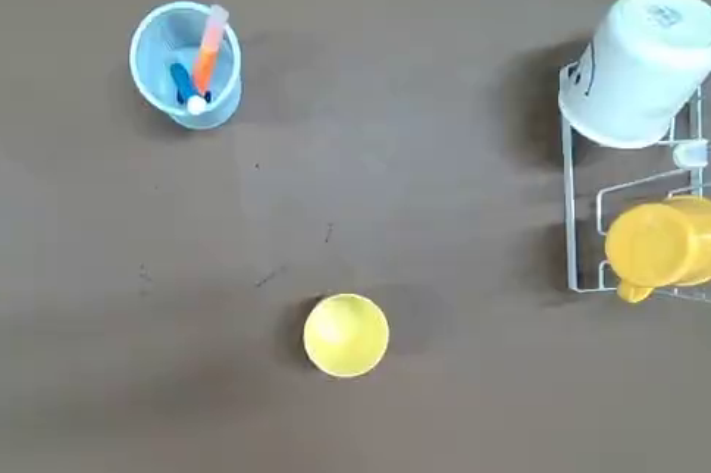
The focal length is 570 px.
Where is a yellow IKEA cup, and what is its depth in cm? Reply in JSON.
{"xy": [679, 238], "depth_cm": 42.2}
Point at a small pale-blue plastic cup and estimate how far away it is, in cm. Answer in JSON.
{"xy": [166, 38], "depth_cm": 49.1}
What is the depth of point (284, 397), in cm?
60.2
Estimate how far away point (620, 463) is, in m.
0.612
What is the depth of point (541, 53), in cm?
55.4
